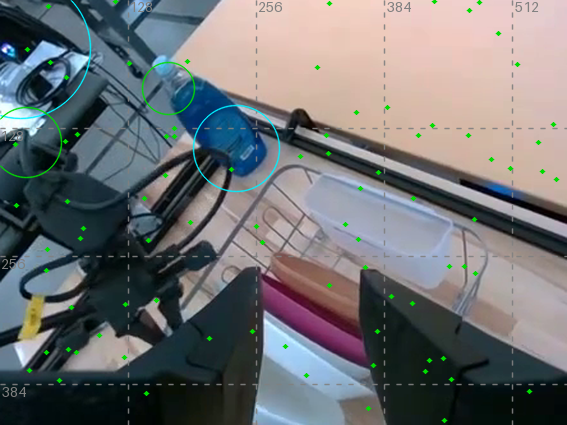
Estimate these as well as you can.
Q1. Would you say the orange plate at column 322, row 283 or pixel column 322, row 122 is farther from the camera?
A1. pixel column 322, row 122

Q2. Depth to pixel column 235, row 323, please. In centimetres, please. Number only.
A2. 7.3

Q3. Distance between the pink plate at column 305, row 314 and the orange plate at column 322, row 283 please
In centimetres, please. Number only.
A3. 5.5

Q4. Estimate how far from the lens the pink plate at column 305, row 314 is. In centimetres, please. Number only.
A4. 45.2

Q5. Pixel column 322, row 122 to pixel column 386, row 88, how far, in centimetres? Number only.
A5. 13.8

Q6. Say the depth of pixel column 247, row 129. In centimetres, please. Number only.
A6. 79.5

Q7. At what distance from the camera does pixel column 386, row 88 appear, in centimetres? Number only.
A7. 81.1

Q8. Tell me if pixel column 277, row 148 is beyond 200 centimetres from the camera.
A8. no

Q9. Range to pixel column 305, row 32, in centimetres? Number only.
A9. 102.3

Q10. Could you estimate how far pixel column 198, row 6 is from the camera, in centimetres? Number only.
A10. 295.3

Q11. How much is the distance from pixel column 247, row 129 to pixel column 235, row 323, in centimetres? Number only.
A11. 74.7

